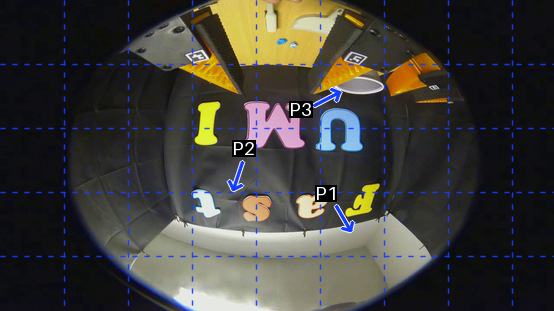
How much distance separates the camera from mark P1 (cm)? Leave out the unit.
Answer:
127.7
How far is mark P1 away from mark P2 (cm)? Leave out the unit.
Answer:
154.2
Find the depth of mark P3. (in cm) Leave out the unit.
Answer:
71.3
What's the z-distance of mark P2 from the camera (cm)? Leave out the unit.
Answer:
81.5
